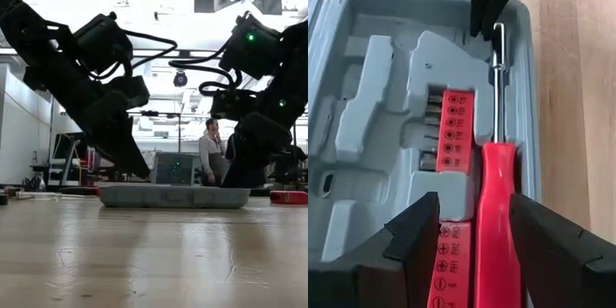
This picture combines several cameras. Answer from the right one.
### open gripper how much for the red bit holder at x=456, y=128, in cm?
1.8 cm

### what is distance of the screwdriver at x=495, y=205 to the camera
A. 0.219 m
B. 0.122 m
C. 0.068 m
B.

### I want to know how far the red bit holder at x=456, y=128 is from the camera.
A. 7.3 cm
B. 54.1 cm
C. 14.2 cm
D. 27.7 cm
C.

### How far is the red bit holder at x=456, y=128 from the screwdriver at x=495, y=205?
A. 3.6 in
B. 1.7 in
B.

